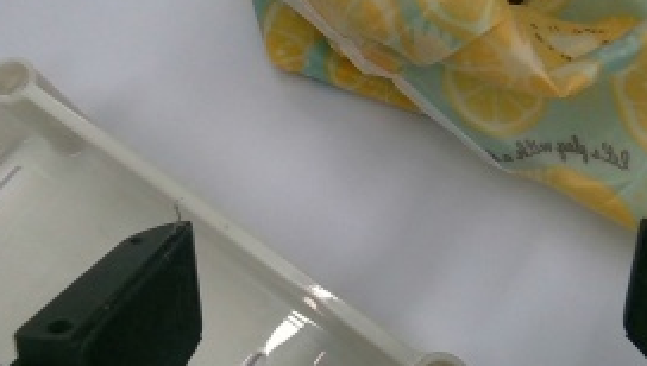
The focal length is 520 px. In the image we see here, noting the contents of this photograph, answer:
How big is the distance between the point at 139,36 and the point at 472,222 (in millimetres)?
153

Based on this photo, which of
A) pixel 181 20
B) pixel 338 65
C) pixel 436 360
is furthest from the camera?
pixel 181 20

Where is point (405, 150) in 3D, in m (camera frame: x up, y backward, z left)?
(0.011, -0.186, -0.030)

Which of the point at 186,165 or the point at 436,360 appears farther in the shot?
the point at 186,165

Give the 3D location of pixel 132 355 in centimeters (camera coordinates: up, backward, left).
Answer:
(-2.5, -7.4, 2.7)

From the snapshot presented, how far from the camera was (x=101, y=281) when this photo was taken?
76 millimetres

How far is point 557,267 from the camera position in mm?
164

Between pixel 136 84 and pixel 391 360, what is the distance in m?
0.149

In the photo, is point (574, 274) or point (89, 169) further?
point (89, 169)

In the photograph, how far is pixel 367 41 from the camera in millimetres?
140

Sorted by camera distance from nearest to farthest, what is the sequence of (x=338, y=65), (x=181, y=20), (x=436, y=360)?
(x=436, y=360) → (x=338, y=65) → (x=181, y=20)

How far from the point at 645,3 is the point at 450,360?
0.386 ft

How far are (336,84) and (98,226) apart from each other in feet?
0.325

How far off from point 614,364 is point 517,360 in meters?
0.030

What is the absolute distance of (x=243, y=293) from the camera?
0.171 metres

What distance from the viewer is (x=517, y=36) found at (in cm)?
11.6

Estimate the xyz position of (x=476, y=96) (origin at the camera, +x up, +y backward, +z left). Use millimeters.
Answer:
(25, -146, -44)

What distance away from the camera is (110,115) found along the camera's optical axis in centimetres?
20.7

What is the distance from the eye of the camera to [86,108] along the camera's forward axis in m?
0.210

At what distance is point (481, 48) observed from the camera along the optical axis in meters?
0.119

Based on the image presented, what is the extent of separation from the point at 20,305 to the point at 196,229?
0.213ft

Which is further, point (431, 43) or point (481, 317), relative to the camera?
point (481, 317)

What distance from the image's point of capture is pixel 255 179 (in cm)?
18.9
